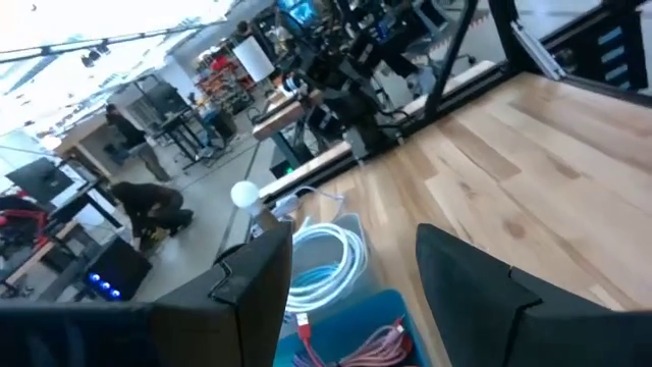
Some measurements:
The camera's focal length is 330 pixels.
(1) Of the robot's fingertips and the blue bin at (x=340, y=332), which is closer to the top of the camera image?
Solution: The robot's fingertips.
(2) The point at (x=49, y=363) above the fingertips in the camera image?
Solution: No.
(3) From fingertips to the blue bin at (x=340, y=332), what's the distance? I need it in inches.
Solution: 13.7 inches.
